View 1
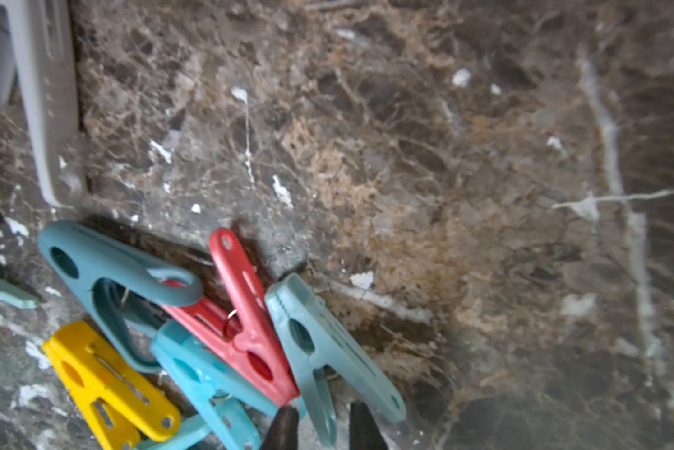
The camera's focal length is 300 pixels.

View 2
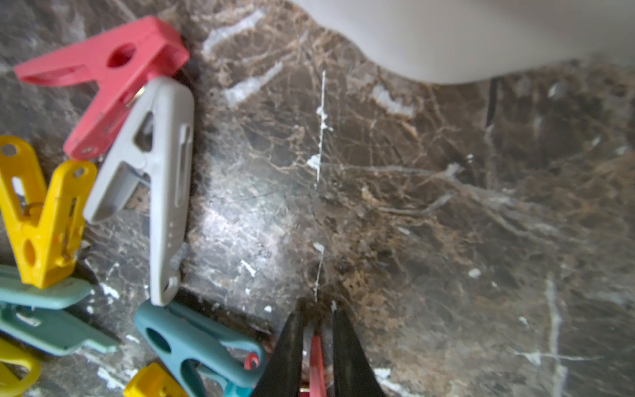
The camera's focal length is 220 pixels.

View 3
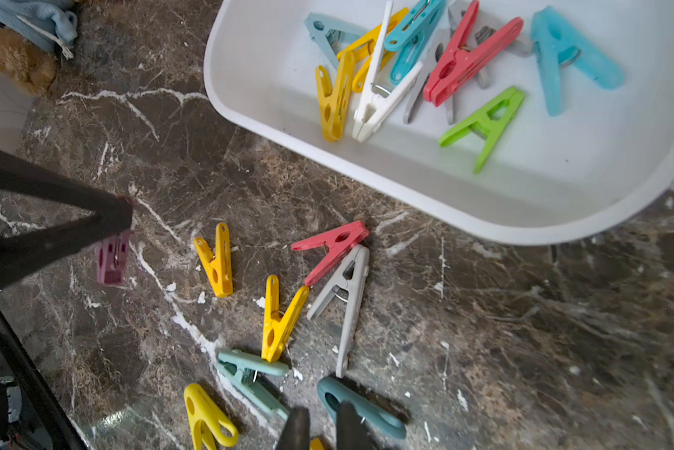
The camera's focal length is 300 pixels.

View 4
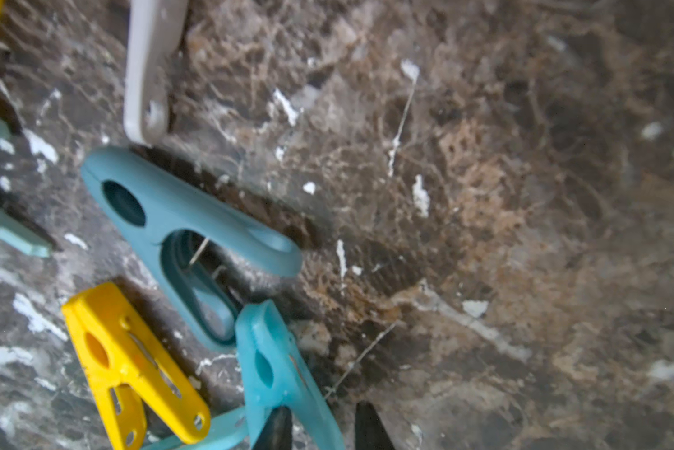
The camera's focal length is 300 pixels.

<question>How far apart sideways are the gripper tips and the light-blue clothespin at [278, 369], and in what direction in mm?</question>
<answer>13 mm to the left.</answer>
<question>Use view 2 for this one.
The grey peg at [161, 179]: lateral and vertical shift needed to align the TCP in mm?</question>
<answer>52 mm to the left and 60 mm up.</answer>
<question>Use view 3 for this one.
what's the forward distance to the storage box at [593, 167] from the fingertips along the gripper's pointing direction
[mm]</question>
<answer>96 mm.</answer>
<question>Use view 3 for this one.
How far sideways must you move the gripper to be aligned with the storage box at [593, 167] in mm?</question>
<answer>139 mm to the right.</answer>
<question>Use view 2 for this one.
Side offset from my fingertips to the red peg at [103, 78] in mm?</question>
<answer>68 mm to the left.</answer>
